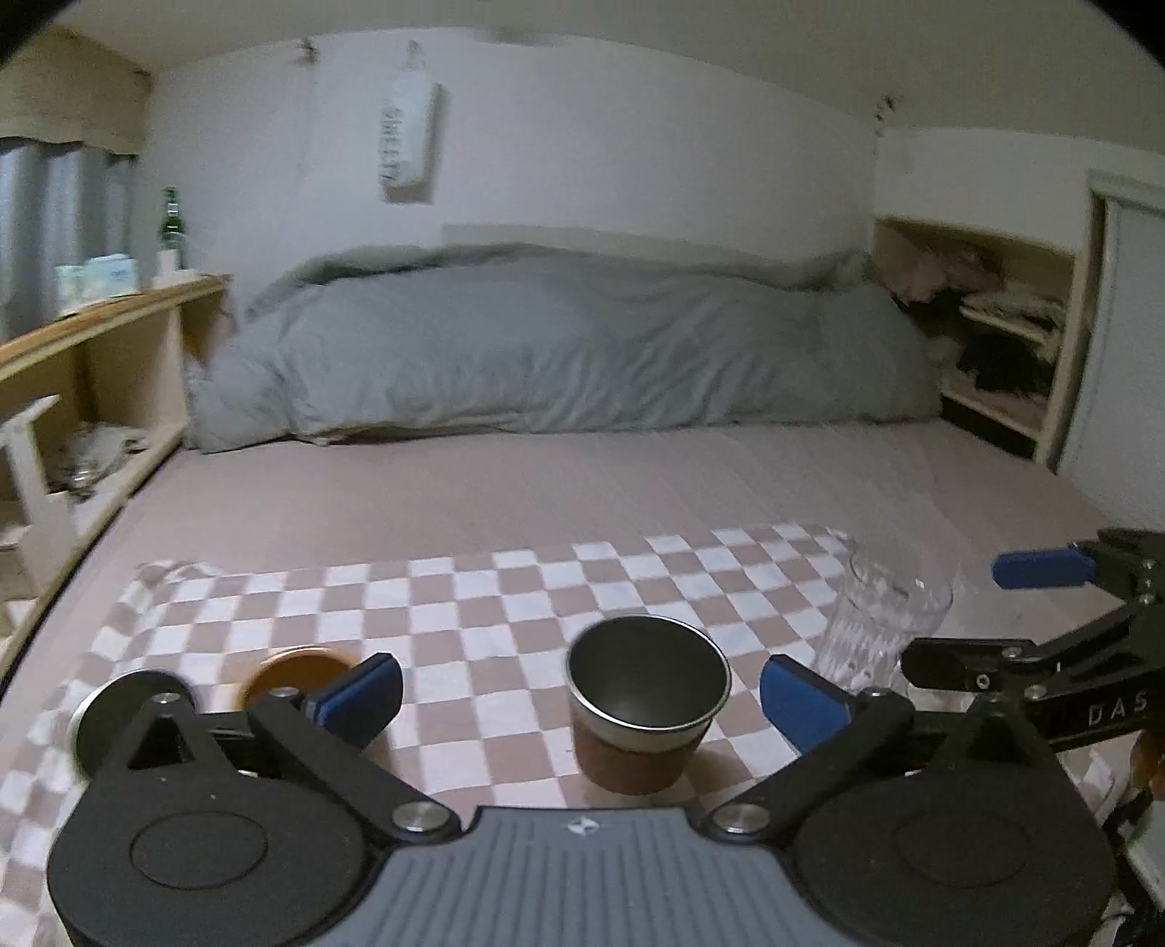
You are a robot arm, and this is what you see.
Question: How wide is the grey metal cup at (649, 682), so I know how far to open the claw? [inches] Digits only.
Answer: 3.0

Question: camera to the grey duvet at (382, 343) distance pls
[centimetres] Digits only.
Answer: 93.2

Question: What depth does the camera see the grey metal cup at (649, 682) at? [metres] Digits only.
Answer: 0.288

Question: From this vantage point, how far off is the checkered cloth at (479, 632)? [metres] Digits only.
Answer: 0.421

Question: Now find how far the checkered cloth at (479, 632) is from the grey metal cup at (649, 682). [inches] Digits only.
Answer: 7.0

